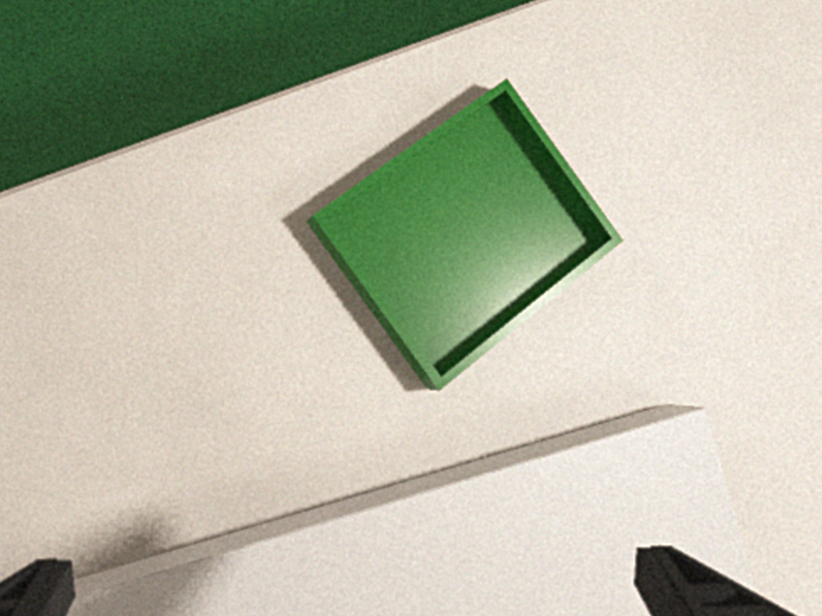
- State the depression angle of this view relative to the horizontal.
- approximately 73°
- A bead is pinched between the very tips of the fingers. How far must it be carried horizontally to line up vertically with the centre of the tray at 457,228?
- approximately 90 mm
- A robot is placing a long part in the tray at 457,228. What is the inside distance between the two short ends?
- approximately 68 mm
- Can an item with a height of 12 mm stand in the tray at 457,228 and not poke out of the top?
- no
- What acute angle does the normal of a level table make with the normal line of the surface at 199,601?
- approximately 0°
